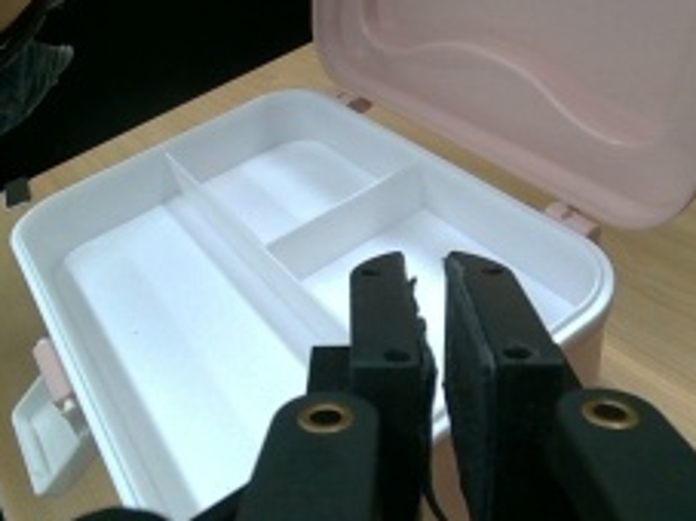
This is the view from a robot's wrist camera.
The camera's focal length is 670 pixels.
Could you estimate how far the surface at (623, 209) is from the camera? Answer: about 0.227m
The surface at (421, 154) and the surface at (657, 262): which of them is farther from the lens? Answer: the surface at (657, 262)
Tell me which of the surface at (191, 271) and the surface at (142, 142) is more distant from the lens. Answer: the surface at (142, 142)
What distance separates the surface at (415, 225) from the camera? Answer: about 0.280m
